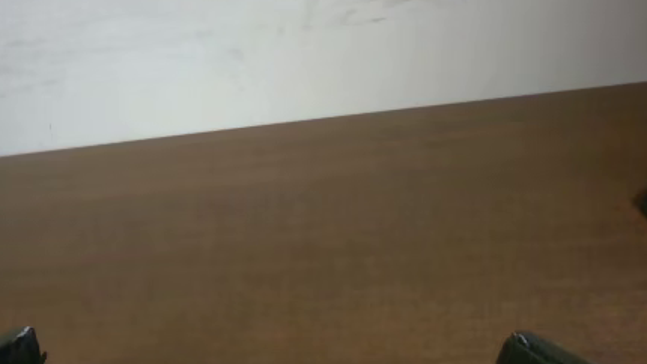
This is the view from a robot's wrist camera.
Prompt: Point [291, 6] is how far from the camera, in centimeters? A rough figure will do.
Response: 56

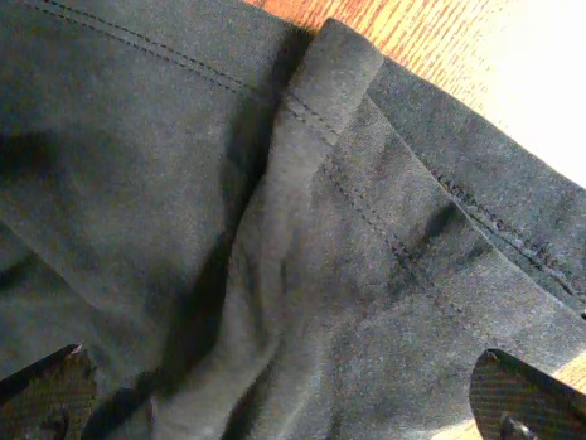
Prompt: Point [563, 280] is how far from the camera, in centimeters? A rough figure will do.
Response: 13

